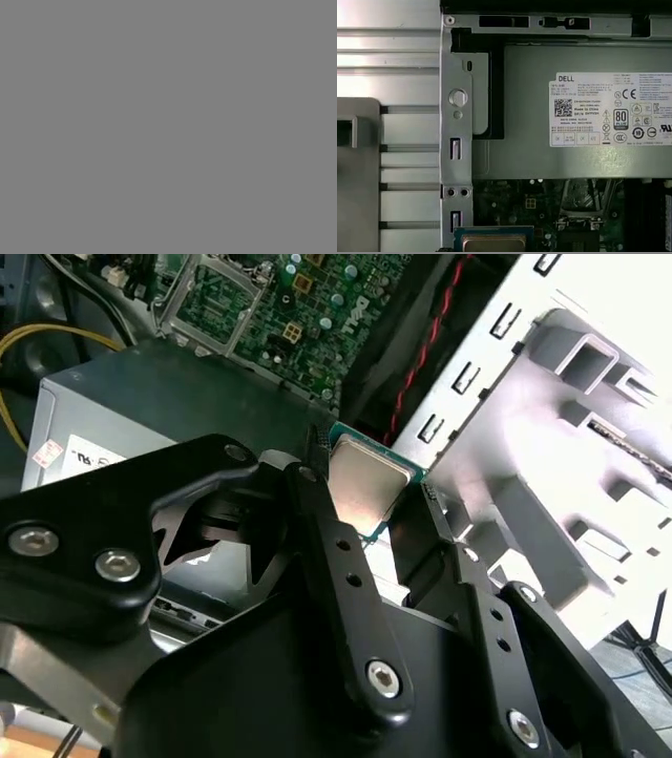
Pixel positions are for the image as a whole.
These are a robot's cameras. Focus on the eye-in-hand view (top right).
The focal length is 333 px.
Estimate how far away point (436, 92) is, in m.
0.344
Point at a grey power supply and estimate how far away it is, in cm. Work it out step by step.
Pixel: (584, 110)
Endpoints: (588, 43), (589, 176)
Span in the image = sqrt((589 - 588)^2 + (176 - 43)^2) = 133 px
Real span ≈ 7.6 cm
Depth = focal length * real span / span in the image = 333 * 7.6 / 133 = 19.0 cm
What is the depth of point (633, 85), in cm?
19.1
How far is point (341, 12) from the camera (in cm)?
33.9
